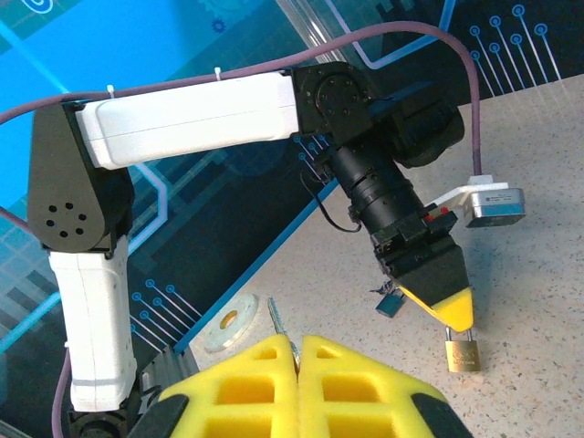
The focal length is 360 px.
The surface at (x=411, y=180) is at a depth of 24.4 in.
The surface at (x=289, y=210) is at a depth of 34.2 in.
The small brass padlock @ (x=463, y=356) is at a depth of 11.4 in.
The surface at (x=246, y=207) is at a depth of 32.4 in.
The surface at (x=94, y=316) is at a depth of 13.8 in.
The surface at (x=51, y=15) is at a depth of 25.0 in.
